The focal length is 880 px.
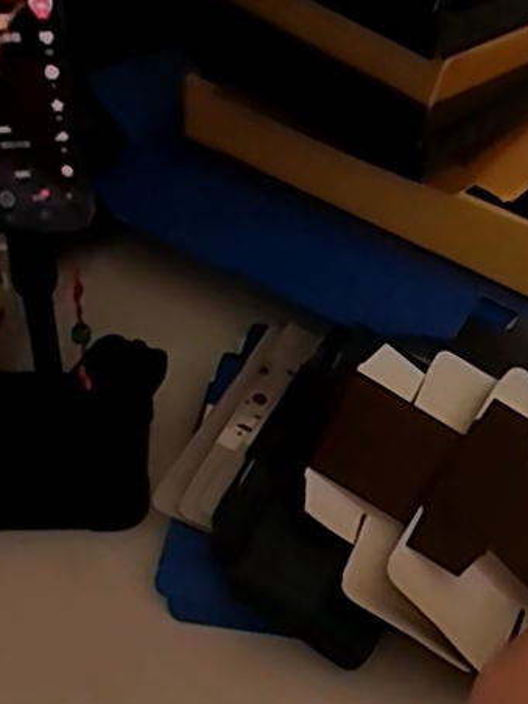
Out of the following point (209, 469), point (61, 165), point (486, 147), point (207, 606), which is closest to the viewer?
point (61, 165)

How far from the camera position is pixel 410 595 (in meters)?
0.445

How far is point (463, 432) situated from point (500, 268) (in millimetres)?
125

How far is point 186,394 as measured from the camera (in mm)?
667

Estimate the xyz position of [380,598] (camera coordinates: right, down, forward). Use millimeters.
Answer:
(61, 130, 450)

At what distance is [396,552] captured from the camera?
0.460m

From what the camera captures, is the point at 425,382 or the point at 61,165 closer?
the point at 61,165

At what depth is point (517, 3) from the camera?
1.952 ft

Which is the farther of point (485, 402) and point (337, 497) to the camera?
point (485, 402)

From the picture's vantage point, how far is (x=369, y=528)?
0.477 meters

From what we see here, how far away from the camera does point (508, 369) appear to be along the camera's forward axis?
1.873ft

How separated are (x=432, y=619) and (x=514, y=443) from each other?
5.58 inches

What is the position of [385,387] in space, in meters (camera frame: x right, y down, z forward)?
(0.074, 0.022, 0.531)

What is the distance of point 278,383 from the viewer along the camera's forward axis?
0.575m

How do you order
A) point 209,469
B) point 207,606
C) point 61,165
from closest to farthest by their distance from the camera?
1. point 61,165
2. point 207,606
3. point 209,469

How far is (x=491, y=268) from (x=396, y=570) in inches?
9.43

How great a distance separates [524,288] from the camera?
58.8 centimetres

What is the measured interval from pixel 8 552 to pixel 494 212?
0.373 m

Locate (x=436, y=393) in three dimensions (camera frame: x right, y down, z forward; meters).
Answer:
(0.109, 0.027, 0.550)

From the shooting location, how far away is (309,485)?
0.471 m

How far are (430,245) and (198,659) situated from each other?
320 mm

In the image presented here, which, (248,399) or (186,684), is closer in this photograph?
(186,684)

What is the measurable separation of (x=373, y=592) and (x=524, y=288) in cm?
24.8
